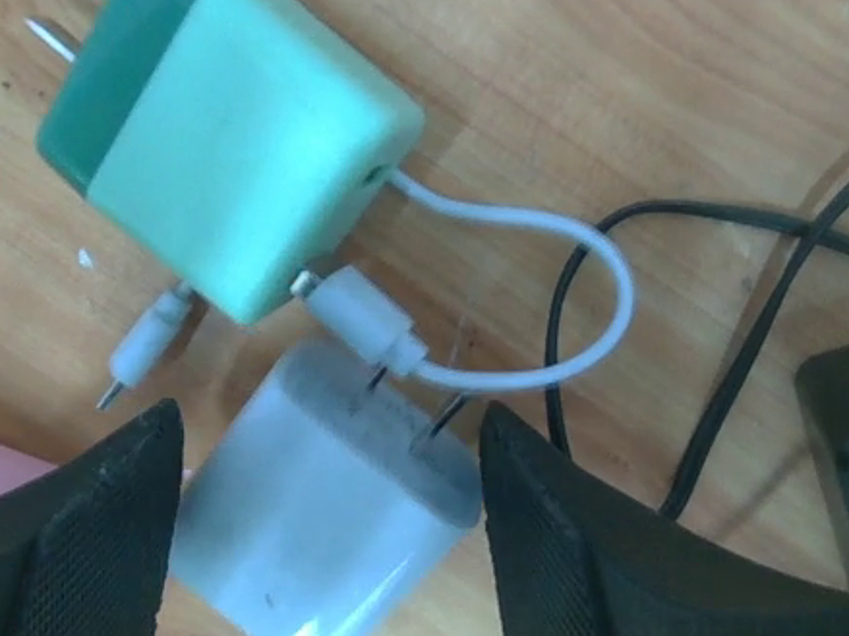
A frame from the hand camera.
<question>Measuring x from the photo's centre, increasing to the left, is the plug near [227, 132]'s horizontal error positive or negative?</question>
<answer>positive</answer>
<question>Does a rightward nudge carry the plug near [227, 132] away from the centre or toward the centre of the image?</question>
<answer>toward the centre</answer>
